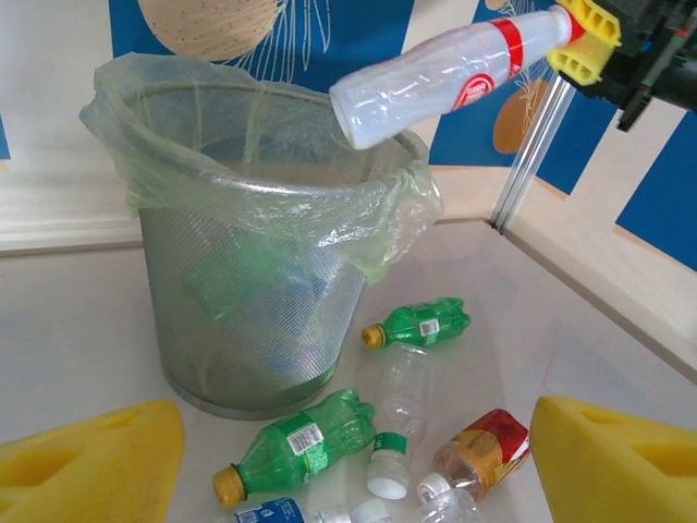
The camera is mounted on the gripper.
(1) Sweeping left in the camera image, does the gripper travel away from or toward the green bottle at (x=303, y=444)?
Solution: toward
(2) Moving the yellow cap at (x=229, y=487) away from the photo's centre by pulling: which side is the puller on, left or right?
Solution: left
